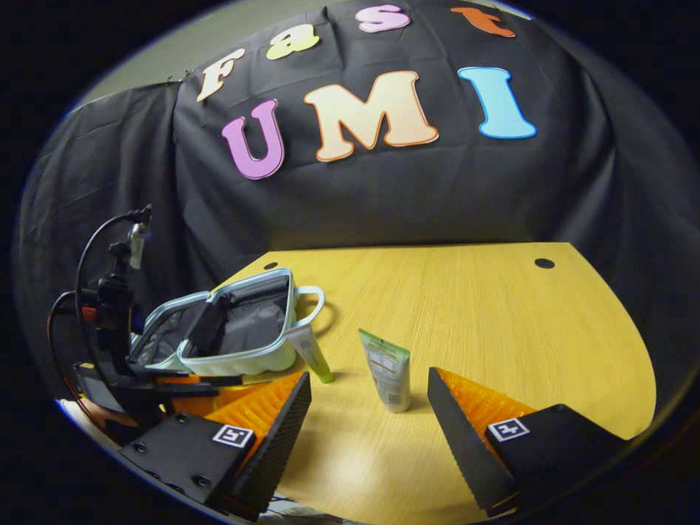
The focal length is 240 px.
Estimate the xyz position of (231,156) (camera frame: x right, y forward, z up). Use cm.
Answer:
(-47.4, 76.7, 47.9)

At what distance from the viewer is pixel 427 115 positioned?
52.5cm

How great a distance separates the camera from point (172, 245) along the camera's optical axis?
100.7 centimetres

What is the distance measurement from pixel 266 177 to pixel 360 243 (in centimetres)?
44.4

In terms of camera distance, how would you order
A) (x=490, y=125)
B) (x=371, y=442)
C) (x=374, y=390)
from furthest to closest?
(x=490, y=125) > (x=374, y=390) > (x=371, y=442)

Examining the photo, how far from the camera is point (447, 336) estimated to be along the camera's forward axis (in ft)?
1.16

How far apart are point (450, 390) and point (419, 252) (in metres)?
0.61

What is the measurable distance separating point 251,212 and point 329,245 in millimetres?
365

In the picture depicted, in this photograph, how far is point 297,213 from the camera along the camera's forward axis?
2.682 ft

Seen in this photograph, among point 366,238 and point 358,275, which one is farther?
point 366,238

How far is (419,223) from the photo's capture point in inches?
27.29

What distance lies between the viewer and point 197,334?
396 mm

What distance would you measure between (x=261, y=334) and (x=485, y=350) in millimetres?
420

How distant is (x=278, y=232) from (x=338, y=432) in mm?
804

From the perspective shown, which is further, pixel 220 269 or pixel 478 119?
pixel 220 269

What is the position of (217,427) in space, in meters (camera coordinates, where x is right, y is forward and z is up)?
(-0.058, 0.063, -0.076)

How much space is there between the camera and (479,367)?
0.27 metres

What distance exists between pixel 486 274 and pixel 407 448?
0.45 metres

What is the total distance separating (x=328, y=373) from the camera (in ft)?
1.04

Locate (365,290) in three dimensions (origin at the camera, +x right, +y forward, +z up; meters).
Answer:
(0.037, 0.553, -0.075)

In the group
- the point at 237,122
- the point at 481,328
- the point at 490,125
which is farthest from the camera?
the point at 237,122

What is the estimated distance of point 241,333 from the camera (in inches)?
18.11
